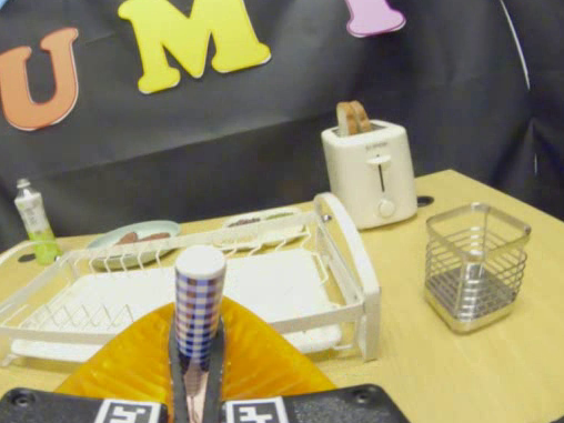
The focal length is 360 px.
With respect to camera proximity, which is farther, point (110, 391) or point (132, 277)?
point (132, 277)

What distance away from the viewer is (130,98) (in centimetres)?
80.7

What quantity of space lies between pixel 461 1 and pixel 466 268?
0.90 metres

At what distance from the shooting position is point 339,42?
2.608 ft

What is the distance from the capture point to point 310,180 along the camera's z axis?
89.2 centimetres

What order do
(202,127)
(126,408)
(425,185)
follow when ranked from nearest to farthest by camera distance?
(126,408) < (425,185) < (202,127)

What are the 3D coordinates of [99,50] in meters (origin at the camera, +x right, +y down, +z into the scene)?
(-0.464, -0.481, 0.755)

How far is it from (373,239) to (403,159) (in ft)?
0.48

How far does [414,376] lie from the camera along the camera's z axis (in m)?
0.24

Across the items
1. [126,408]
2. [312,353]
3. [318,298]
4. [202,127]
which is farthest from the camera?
[202,127]

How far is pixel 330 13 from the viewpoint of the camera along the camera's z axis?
0.77 metres

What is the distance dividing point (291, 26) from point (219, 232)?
62.6cm

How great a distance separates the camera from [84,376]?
8.4 cm

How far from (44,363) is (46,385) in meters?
0.05

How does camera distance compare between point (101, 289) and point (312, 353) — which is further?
point (101, 289)

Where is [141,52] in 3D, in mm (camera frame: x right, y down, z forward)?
(-343, -461, 772)

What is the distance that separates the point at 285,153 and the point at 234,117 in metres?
0.16

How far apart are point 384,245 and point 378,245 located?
0.037 ft

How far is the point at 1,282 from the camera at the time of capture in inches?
21.92

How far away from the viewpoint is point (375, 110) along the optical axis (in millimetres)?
854

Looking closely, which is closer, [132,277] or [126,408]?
[126,408]

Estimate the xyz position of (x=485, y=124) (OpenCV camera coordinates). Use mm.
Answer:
(585, -238, 850)

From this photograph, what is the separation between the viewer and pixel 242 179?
0.88 metres
